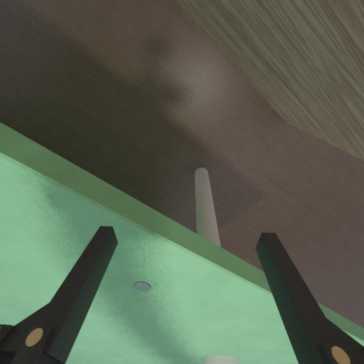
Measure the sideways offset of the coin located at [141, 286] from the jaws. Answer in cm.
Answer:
5.3 to the left
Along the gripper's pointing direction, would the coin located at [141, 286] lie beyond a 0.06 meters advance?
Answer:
No.
